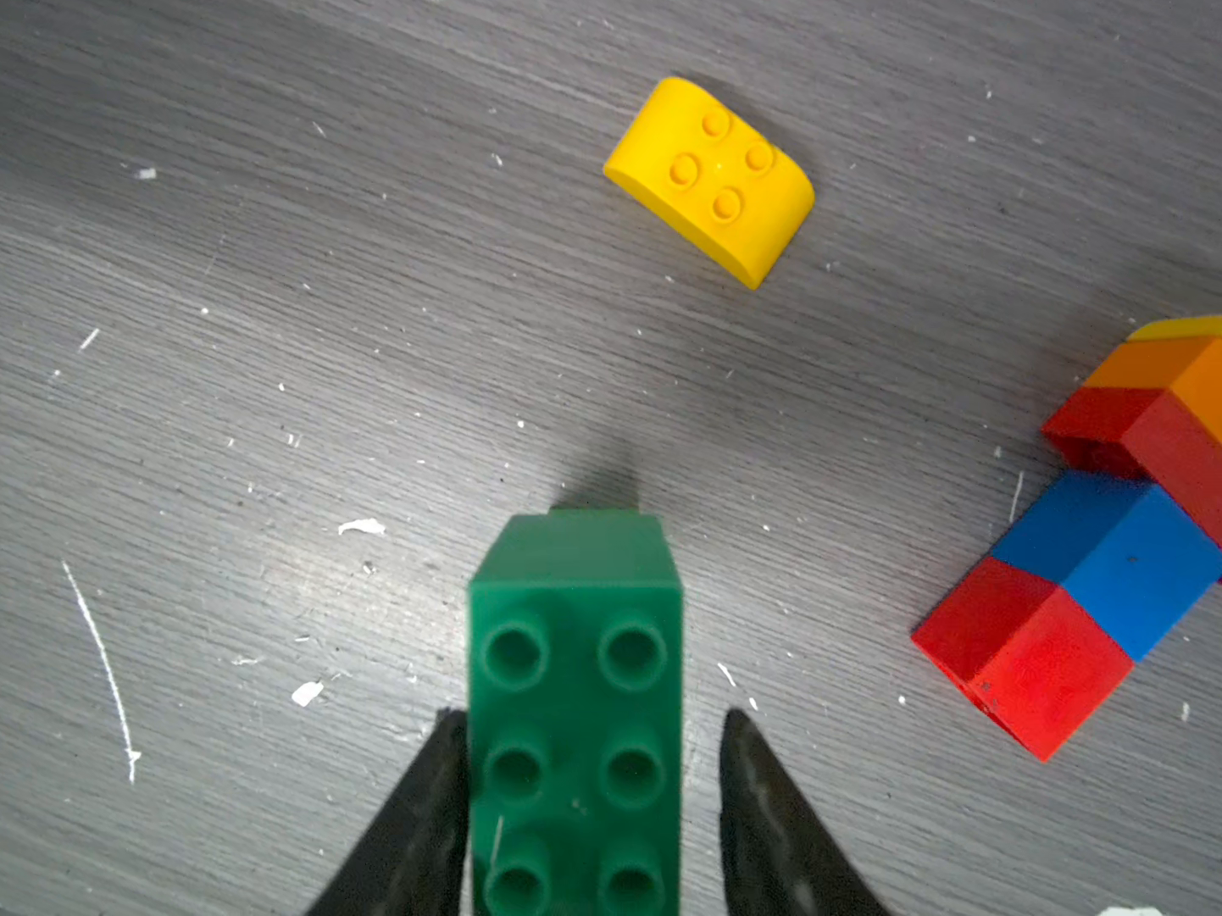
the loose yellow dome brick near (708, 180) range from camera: 16.9 cm.
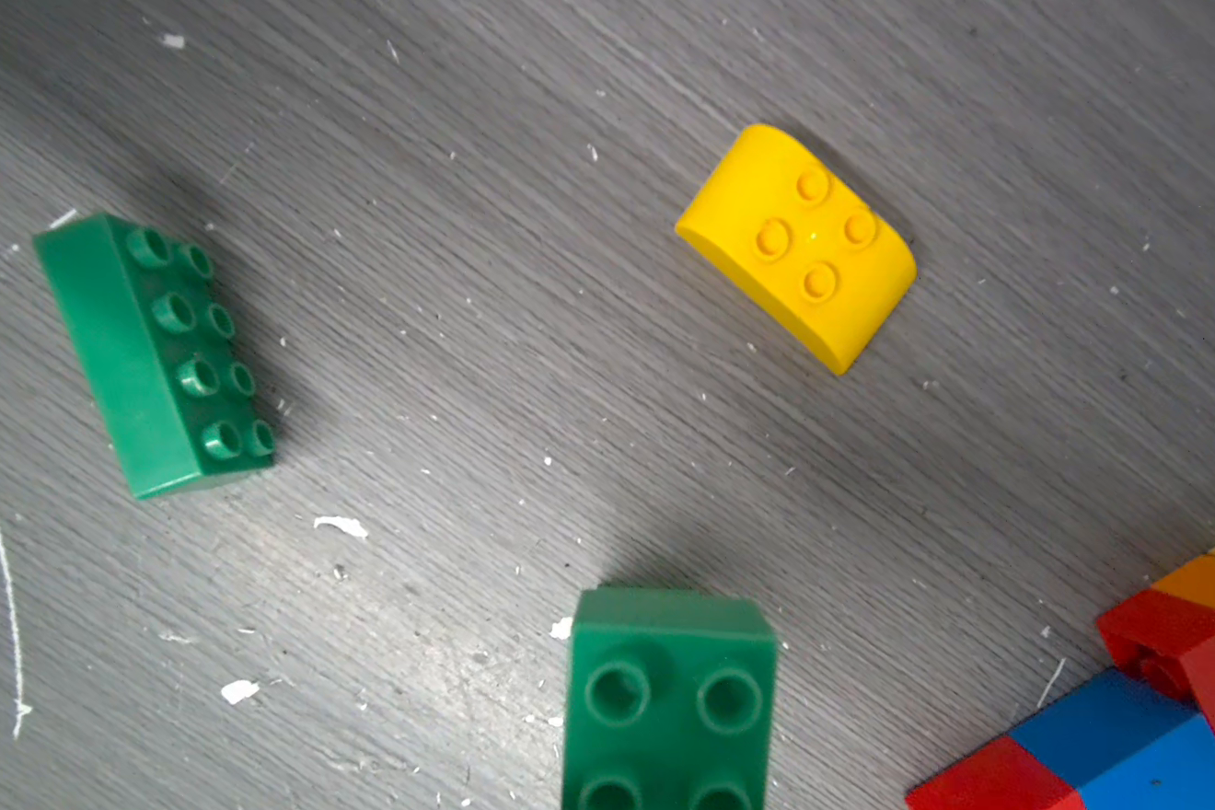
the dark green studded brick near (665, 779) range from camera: 8.8 cm.
